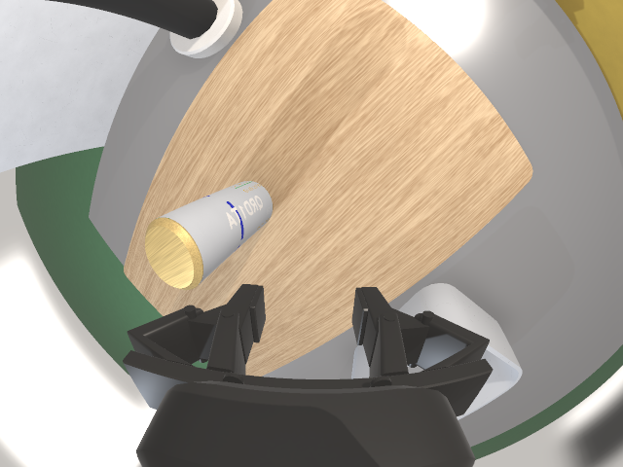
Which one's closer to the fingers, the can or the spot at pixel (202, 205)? the can
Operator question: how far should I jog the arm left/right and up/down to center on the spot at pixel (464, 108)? right 146 millimetres and up 125 millimetres
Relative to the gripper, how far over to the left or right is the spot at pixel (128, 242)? left 320 millimetres
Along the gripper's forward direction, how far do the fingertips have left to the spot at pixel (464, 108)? 109 millimetres
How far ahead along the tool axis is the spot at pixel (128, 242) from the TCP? 227 millimetres
